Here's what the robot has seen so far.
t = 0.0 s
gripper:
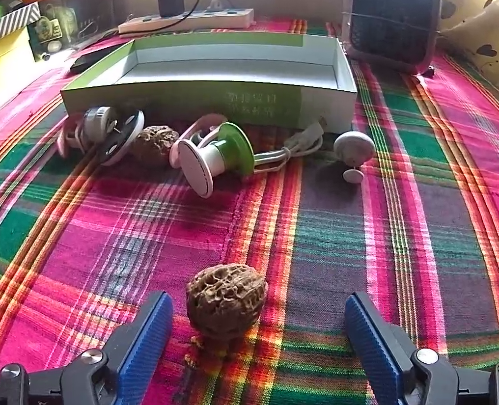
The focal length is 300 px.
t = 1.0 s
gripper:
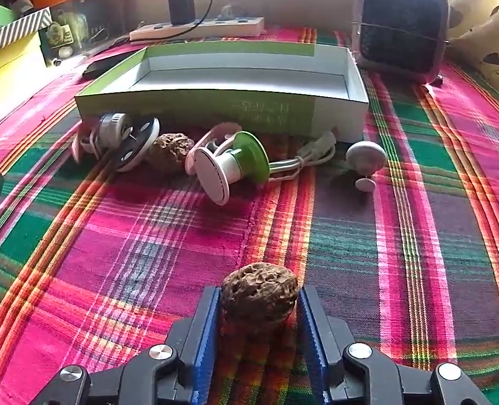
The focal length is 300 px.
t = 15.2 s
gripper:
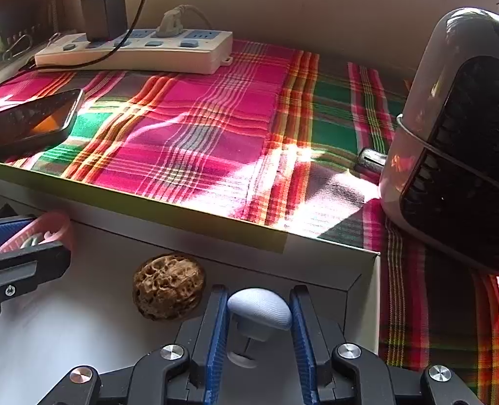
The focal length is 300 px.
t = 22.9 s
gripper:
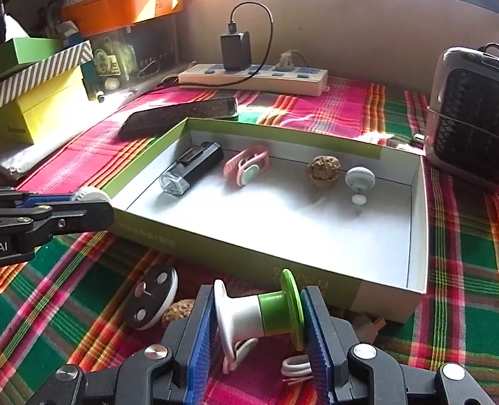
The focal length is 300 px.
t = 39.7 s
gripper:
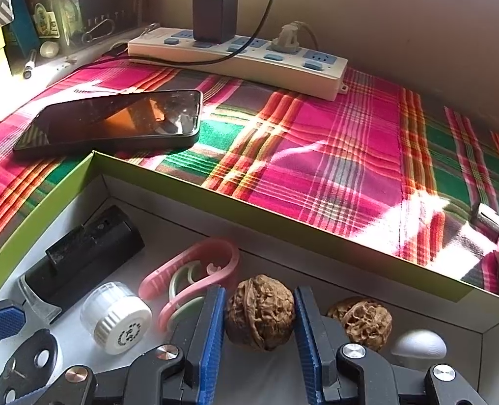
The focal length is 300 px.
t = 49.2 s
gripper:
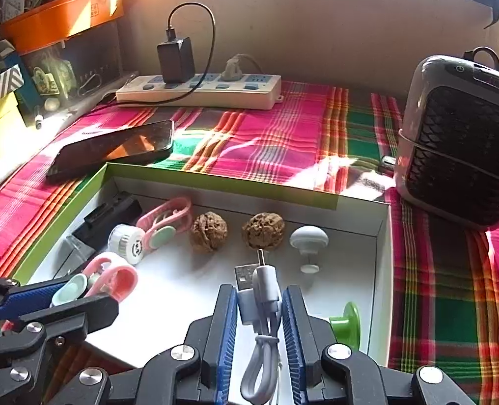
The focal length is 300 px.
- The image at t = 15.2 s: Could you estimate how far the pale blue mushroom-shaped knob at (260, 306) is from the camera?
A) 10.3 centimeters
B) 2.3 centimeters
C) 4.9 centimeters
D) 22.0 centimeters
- A) 10.3 centimeters
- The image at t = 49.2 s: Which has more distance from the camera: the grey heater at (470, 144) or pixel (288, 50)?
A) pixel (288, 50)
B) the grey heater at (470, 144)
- A) pixel (288, 50)
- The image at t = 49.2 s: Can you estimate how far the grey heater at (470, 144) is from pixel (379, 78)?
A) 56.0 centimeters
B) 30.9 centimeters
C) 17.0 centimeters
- B) 30.9 centimeters
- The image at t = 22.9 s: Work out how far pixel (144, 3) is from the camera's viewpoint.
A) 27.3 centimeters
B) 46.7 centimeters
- B) 46.7 centimeters
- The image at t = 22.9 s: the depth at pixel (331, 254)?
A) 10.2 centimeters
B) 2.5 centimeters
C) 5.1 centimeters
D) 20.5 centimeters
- D) 20.5 centimeters
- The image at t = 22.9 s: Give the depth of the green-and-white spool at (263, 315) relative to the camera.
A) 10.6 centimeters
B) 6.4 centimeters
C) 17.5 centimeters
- A) 10.6 centimeters
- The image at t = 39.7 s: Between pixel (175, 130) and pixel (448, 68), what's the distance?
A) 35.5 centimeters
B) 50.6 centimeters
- A) 35.5 centimeters
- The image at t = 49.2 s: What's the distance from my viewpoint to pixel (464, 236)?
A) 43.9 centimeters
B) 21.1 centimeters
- B) 21.1 centimeters
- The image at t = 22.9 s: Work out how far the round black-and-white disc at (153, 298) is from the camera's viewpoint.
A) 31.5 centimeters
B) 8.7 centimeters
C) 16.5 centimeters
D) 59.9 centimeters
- C) 16.5 centimeters
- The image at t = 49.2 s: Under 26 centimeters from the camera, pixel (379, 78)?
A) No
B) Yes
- A) No
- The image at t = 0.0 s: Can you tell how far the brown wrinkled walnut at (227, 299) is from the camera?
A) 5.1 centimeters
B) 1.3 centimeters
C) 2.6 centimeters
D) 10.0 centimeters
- D) 10.0 centimeters
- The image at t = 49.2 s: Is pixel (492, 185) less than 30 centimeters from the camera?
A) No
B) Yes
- B) Yes
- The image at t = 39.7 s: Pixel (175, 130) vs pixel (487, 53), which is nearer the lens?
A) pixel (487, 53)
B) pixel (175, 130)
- B) pixel (175, 130)
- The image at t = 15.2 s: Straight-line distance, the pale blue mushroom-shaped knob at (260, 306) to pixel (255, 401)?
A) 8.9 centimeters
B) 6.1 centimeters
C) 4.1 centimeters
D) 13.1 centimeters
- C) 4.1 centimeters
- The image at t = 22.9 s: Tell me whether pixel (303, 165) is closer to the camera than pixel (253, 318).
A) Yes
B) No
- B) No
